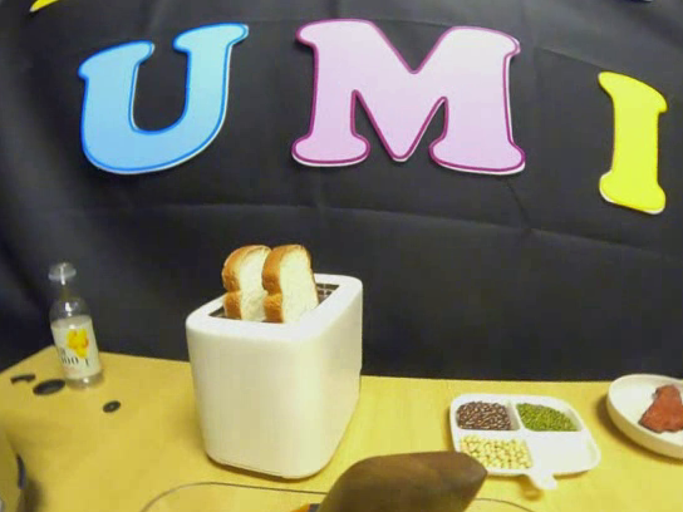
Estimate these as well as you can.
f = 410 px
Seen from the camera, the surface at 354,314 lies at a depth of 0.42 m.
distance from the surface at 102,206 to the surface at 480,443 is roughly 0.68 m
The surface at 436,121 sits 0.60 m from the camera.
